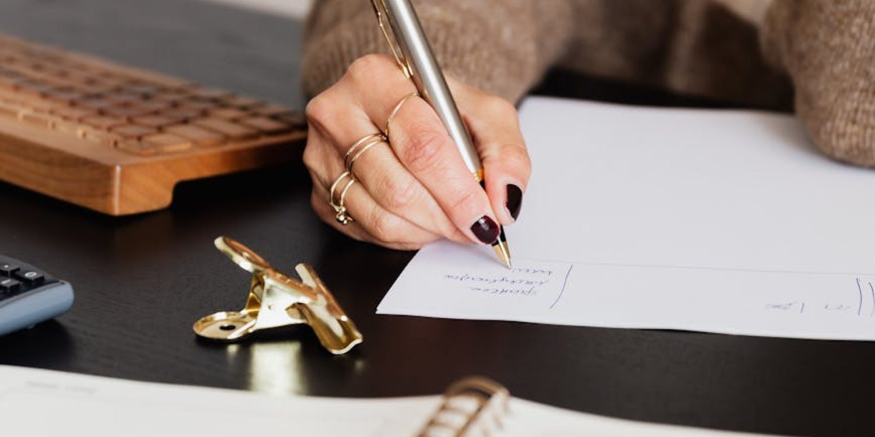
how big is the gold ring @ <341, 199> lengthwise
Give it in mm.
21 mm
